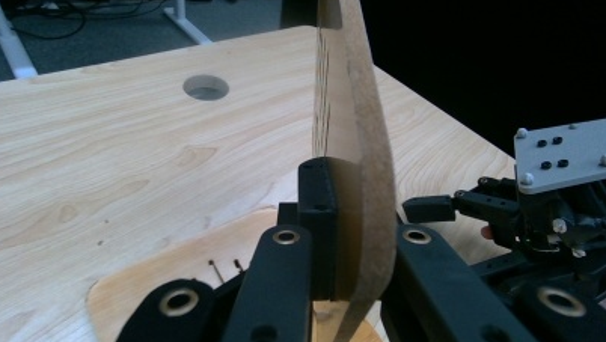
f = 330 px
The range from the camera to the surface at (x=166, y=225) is 24.1 cm.
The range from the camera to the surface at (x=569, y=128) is 18.5 cm.
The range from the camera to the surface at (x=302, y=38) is 49.3 cm.
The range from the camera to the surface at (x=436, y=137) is 39.3 cm.
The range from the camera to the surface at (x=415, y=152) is 36.3 cm.
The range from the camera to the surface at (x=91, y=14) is 154.5 cm.
